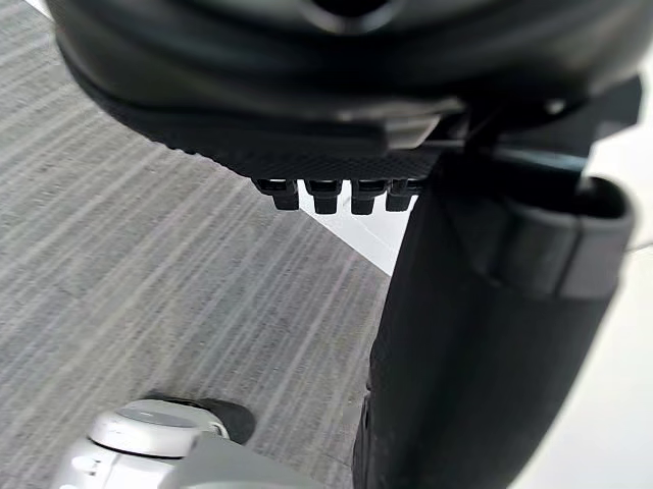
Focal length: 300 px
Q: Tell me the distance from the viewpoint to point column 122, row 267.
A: 54.6 cm
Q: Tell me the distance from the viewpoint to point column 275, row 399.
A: 58.7 cm
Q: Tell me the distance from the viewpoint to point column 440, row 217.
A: 5.0 cm
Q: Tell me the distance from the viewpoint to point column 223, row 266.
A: 62.6 cm
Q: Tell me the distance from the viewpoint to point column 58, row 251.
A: 51.0 cm
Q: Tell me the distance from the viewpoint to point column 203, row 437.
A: 25.7 cm
